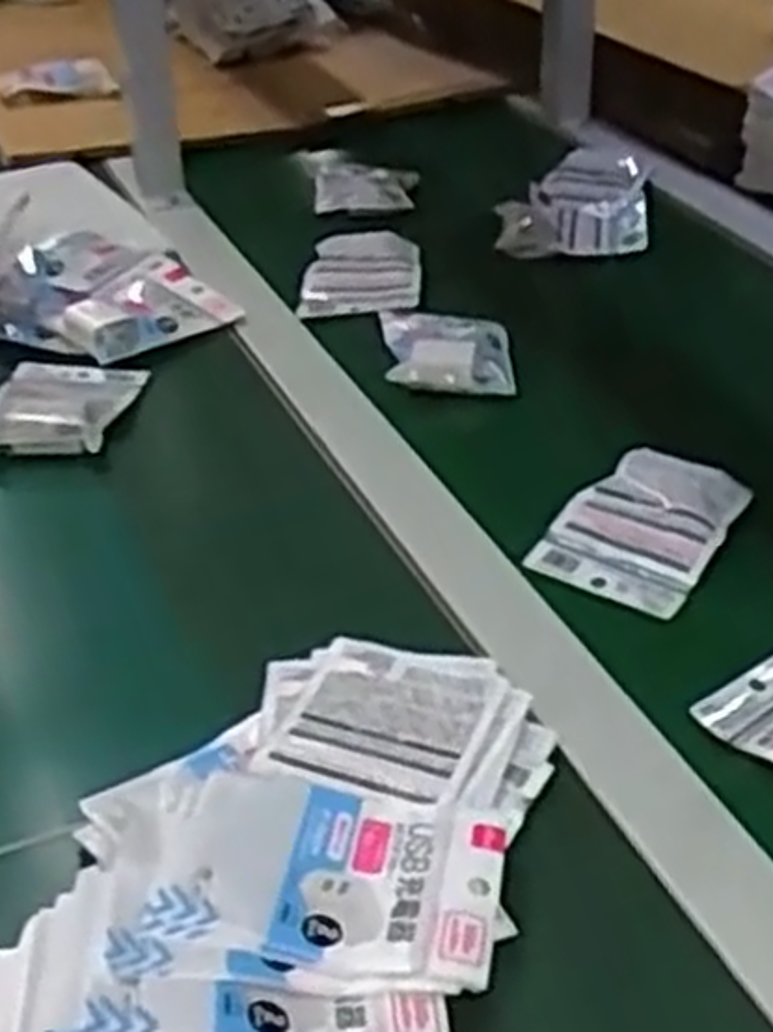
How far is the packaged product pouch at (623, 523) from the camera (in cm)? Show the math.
Edges: (683, 459), (595, 595)
True size ≈ 10.0 cm
Size in pixels = √((683 − 595)² + (595 − 459)²) = 162 px
Focal length ≈ 1400 px
Distance from the camera = focal length × true size ÷ size in pixels = 1400 × 10.0 ÷ 162 = 86.4 cm
